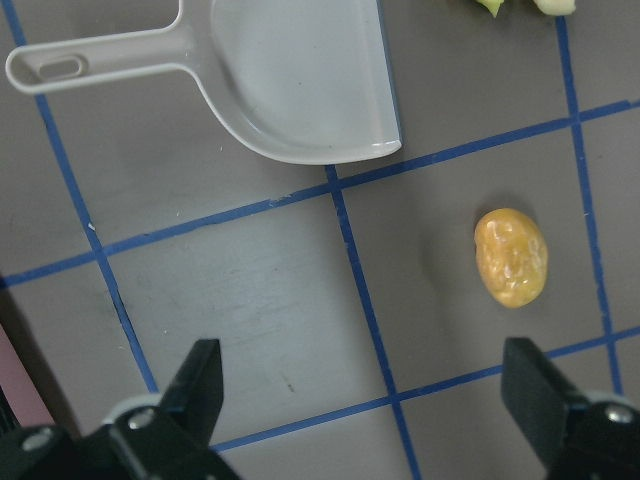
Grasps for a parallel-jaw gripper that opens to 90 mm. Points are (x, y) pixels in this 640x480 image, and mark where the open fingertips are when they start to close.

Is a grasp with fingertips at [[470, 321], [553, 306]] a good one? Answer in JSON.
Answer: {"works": false, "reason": "misses"}

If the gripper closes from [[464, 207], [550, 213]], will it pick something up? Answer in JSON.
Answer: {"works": false, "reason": "slips"}

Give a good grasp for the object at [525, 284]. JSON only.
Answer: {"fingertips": [[462, 255], [551, 252]]}

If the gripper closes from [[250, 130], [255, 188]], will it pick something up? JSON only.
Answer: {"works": false, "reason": "off_balance"}

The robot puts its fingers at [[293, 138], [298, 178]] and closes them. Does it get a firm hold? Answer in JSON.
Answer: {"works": true}

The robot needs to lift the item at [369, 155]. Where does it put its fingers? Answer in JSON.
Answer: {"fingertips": [[316, 174], [318, 138]]}

